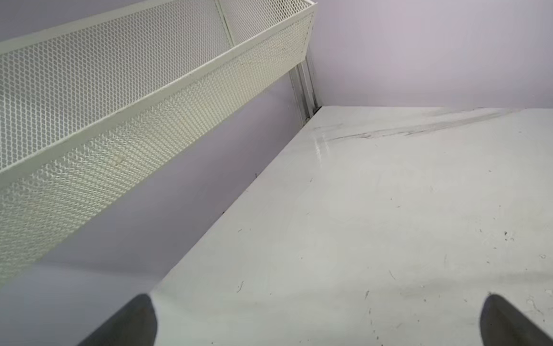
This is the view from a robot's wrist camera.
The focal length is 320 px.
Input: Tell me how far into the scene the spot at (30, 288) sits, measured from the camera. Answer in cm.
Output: 30.1 centimeters
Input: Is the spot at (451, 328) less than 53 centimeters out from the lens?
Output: Yes
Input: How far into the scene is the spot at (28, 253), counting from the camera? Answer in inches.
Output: 7.4 inches
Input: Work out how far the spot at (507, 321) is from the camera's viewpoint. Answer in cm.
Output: 8.1 centimeters
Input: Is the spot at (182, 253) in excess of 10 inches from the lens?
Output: Yes
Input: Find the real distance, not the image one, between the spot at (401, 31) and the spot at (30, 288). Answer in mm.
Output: 494 millimeters
